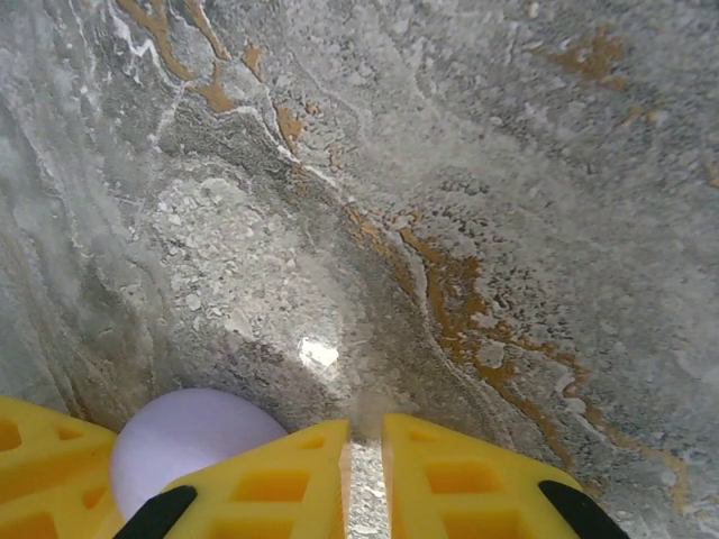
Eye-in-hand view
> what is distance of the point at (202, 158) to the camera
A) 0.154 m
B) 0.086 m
B
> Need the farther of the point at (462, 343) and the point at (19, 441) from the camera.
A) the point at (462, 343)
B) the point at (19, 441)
B
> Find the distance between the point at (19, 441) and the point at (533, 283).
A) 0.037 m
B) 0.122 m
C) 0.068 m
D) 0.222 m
B
